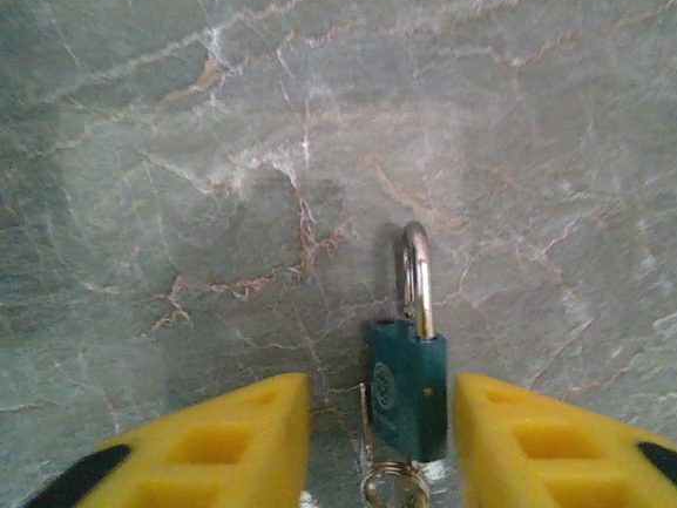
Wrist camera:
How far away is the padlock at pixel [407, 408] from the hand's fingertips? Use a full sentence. The distance separating the padlock at pixel [407, 408] from the fingertips is 6 mm.
